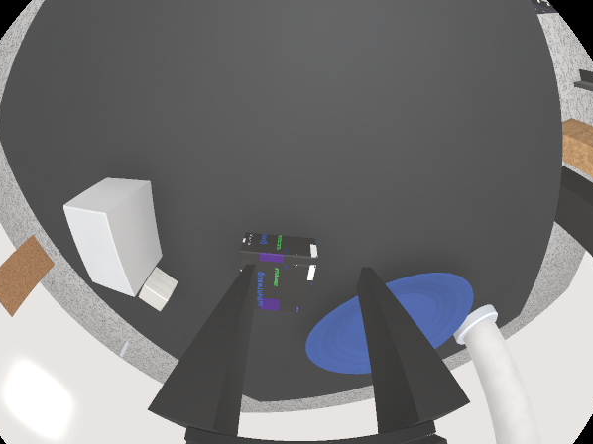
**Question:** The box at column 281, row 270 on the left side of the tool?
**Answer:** yes

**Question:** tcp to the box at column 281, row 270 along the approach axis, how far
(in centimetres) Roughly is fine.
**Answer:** 3 cm

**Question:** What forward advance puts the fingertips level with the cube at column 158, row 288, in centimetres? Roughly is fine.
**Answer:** 3 cm

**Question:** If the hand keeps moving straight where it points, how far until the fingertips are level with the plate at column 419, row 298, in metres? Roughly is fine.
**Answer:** 0.06 m

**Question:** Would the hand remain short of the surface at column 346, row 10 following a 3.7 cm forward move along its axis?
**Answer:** yes

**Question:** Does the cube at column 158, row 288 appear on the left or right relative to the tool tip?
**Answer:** left

